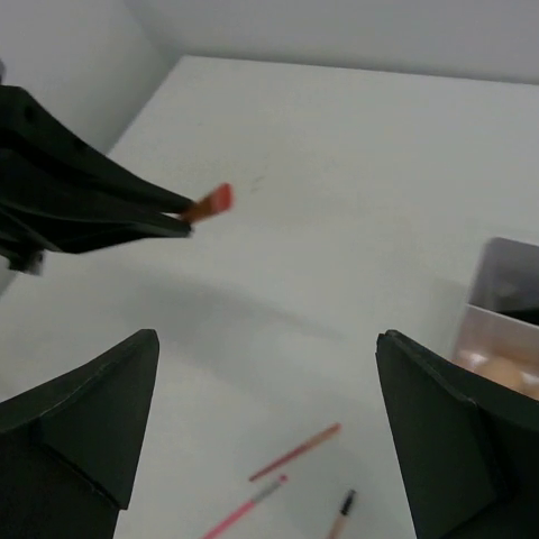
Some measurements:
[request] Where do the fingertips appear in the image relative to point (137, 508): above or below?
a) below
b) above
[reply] b
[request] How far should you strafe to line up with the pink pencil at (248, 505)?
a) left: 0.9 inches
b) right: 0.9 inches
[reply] a
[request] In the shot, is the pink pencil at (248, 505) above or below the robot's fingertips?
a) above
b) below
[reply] b
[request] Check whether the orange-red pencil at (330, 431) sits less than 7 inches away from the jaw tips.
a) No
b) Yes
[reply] a
